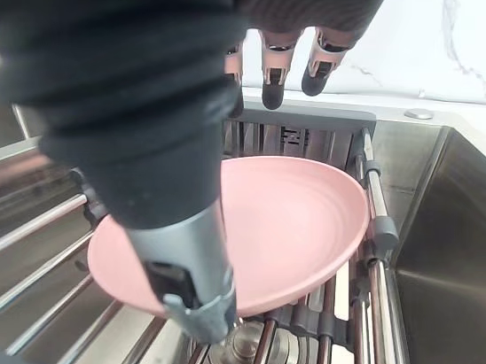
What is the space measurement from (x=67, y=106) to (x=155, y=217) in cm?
2.7

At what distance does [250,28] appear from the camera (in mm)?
84

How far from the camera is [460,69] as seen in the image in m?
0.382

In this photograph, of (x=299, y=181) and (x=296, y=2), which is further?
(x=299, y=181)

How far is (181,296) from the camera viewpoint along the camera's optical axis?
7.3cm

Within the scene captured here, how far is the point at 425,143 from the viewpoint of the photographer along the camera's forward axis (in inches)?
12.98

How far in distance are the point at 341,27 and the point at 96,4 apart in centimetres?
7.0

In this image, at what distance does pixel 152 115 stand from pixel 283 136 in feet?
1.098

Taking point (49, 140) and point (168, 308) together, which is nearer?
point (49, 140)

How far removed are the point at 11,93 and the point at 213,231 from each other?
0.049m

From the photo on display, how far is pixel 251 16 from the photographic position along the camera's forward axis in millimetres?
70

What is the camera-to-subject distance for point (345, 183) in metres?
0.218

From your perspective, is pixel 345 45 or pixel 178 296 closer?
pixel 178 296

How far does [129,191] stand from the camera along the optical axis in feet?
0.179

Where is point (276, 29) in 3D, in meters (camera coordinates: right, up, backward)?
(0.010, 0.048, -0.083)

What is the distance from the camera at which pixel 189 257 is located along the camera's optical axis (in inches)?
2.70

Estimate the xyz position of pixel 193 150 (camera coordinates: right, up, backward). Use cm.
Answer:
(-1.0, 0.6, -5.5)

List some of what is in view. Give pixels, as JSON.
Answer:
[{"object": "plate", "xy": [265, 215]}]
